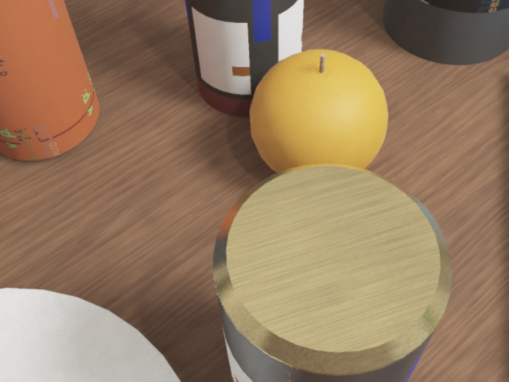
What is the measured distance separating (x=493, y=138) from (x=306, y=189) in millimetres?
208

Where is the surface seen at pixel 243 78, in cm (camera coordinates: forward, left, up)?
(33.3, 0.6, 6.2)

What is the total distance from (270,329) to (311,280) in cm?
1.8

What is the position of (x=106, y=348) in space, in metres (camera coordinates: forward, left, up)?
(0.264, 0.065, -0.069)

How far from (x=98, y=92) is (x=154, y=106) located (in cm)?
3.9

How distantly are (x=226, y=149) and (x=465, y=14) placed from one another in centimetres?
15.8

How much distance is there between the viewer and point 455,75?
374 millimetres

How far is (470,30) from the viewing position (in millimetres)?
357

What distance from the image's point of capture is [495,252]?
0.987 ft

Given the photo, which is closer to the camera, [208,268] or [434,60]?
[208,268]

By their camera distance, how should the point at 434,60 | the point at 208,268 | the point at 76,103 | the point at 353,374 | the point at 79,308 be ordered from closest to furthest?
the point at 353,374, the point at 79,308, the point at 208,268, the point at 76,103, the point at 434,60

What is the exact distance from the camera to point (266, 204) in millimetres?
174

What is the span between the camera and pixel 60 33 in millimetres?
297

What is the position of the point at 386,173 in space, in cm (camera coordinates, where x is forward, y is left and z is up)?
(33.2, -7.3, 1.0)

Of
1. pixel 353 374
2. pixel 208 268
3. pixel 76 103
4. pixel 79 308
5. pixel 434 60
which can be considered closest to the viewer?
pixel 353 374

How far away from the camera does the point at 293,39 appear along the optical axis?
0.328 meters

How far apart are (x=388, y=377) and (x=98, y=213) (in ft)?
0.669

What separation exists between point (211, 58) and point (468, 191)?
0.156 meters

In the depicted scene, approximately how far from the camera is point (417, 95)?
1.197ft

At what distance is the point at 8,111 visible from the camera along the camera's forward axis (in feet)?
1.006

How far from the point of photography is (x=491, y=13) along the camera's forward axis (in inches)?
13.70

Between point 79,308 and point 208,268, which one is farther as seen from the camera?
point 208,268
